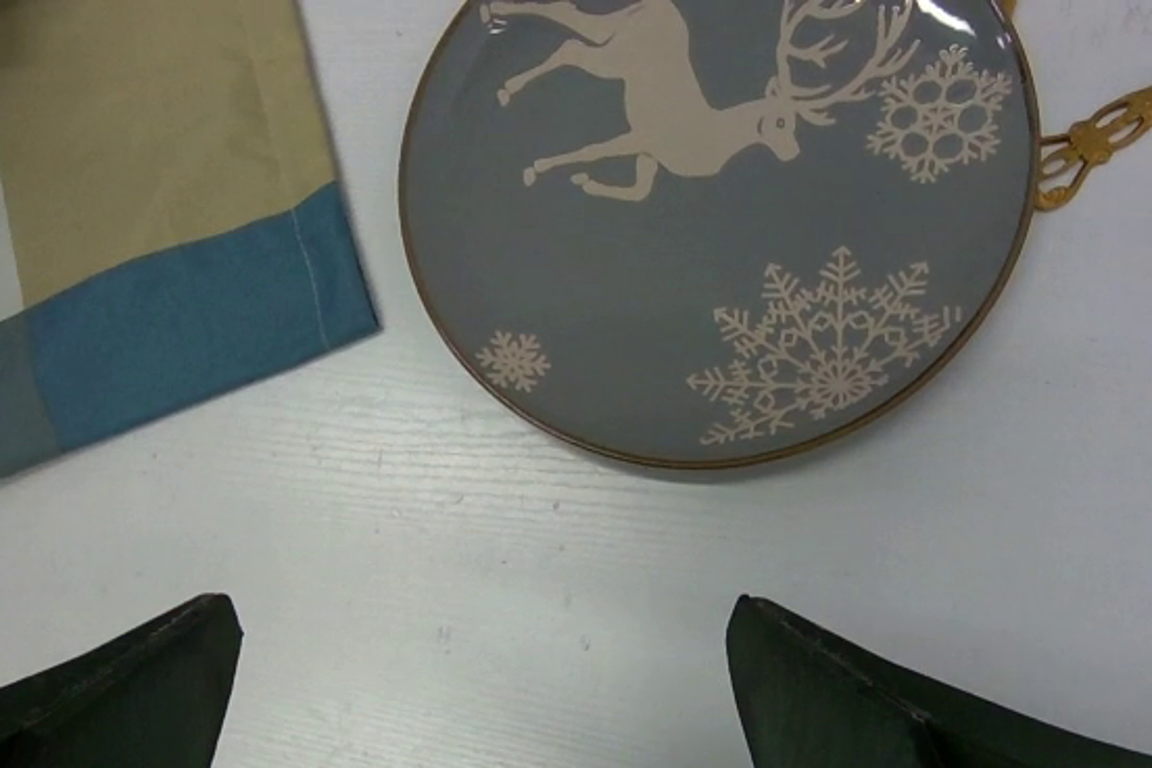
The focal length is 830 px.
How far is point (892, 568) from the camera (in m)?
0.28
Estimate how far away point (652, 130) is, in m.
0.30
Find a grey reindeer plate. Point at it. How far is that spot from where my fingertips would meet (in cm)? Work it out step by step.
Where the fingertips would meet: at (477, 613), depth ≈ 14.9 cm
Grey reindeer plate: at (714, 230), depth ≈ 29.2 cm
Forward = object depth - fingertip depth = 29.2 - 14.9 = 14.3 cm
Right of the fingertips ≈ 8.5 cm
Down from the fingertips ≈ -11.6 cm
Distance = √(forward² + right² + down²) = √(14.3² + 8.5² + (-11.6)²) = 20.3 cm
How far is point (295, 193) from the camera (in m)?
0.33
